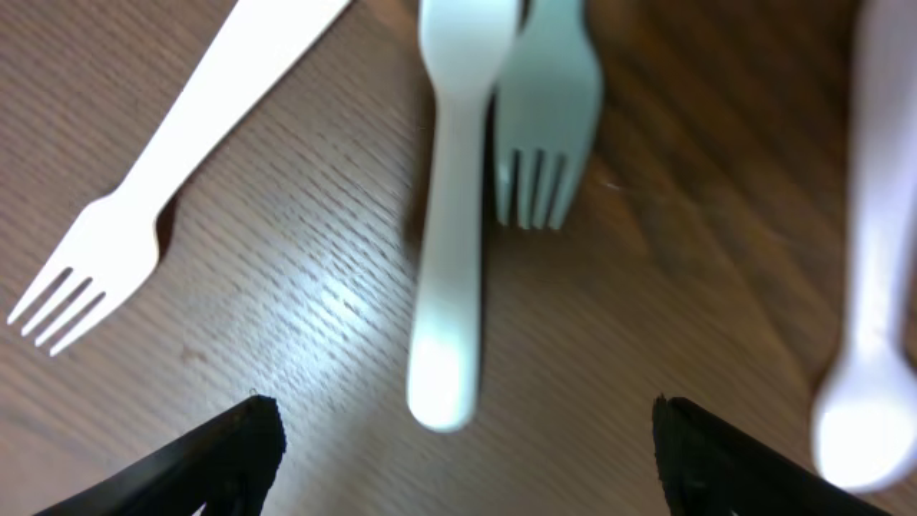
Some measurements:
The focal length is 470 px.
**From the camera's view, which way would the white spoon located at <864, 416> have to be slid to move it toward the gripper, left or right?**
left

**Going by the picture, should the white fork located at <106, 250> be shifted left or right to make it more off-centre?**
left

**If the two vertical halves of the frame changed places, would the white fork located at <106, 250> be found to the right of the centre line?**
yes

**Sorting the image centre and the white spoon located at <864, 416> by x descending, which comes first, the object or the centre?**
the object

